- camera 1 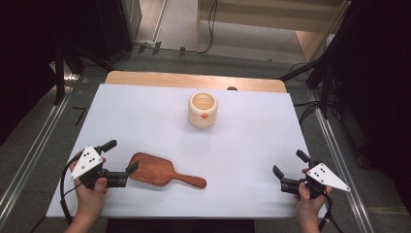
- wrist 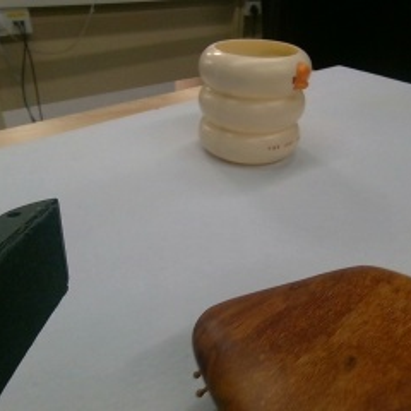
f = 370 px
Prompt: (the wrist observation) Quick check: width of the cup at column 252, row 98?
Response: ~97 millimetres

